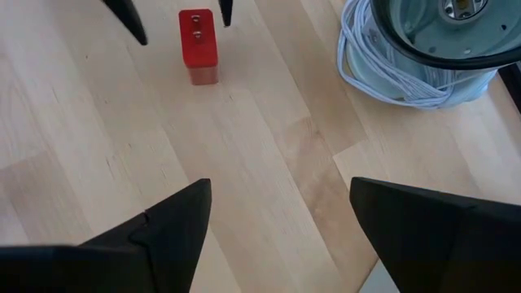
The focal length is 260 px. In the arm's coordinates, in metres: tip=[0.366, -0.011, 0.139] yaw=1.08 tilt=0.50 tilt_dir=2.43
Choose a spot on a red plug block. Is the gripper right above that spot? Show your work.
Red plug block: at (196, 19)
Where the gripper would land: (252, 185)
Gap right in the image ≈ -0.051 m
Gap up in the image ≈ 0.132 m
Image right, in the arm's axes = (cos(yaw), sin(yaw)) = (cos(1.08), sin(1.08)) = (0.471, 0.882)
Image up, in the arm's axes = (-sin(yaw), cos(yaw)) = (-0.882, 0.471)
Move = gap right · image right + gap up · image up = -0.051 · (0.471, 0.882) + 0.132 · (-0.882, 0.471) = (-0.140, 0.017) m
Goal = tip + move = (0.366, -0.011) + (-0.140, 0.017) = (0.226, 0.006) m
Distance to move = √((-0.140)² + 0.017²) = 0.141 m
Lined up (within 0.02 m)? 0.141 ≥ 0.02, so no
